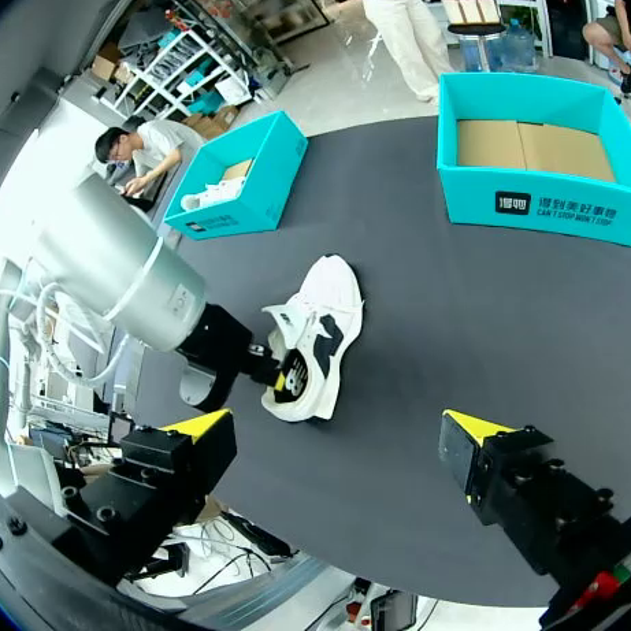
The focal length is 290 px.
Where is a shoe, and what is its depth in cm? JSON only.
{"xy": [319, 322], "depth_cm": 44.3}
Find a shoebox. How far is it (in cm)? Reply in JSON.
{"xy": [270, 141], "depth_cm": 58.5}
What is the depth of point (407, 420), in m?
0.410
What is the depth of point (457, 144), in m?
0.490
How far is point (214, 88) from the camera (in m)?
2.889
